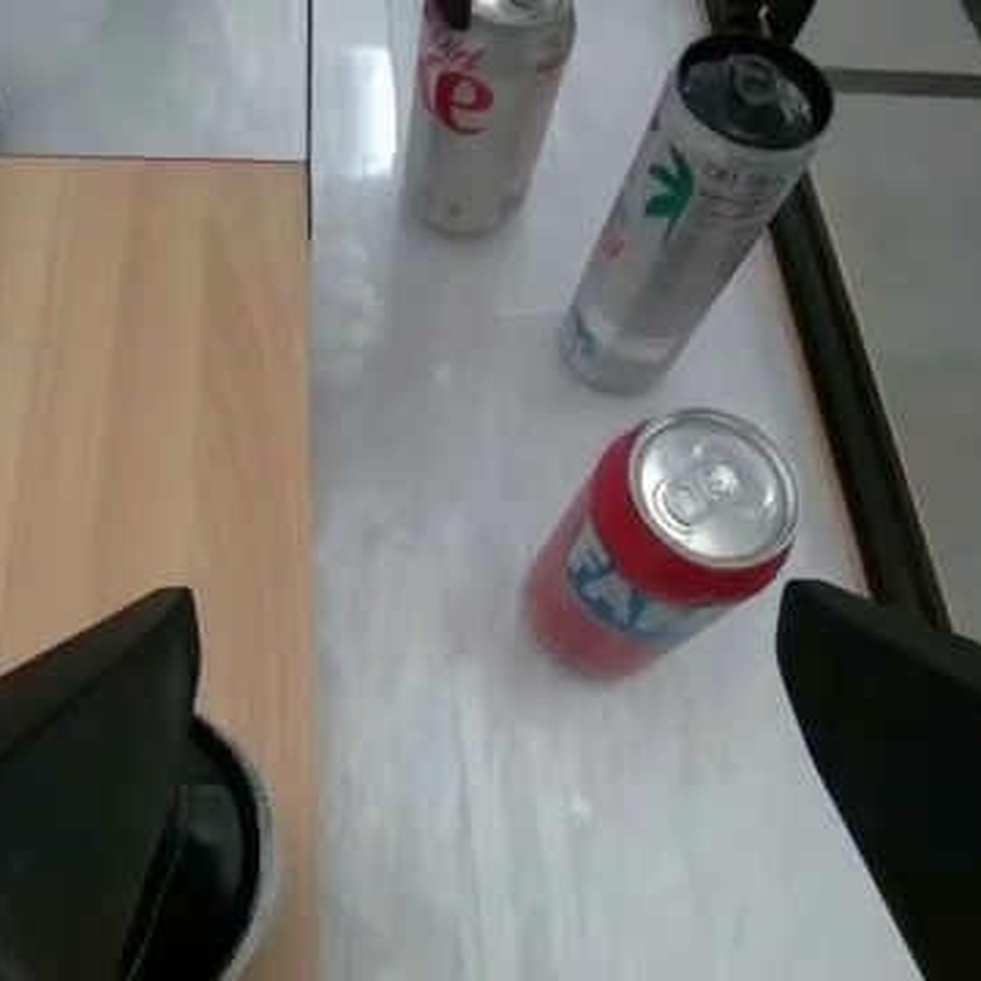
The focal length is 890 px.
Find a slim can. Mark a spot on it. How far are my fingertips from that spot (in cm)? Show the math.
Where the fingertips would meet: pixel (495, 640), depth ≈ 10.9 cm
Slim can: pixel (742, 113), depth ≈ 29.5 cm
Ahead = object depth − fingertip depth = 29.5 − 10.9 = 18.6 cm
Right of the fingertips ≈ 10.1 cm
Down from the fingertips ≈ -14.5 cm
Straight-line distance = √(ahead² + right² + down²) = √(18.6² + 10.1² + (-14.5)²) = 25.7 cm
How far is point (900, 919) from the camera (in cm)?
8.7
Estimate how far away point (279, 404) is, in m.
0.355
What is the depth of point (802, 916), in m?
0.336
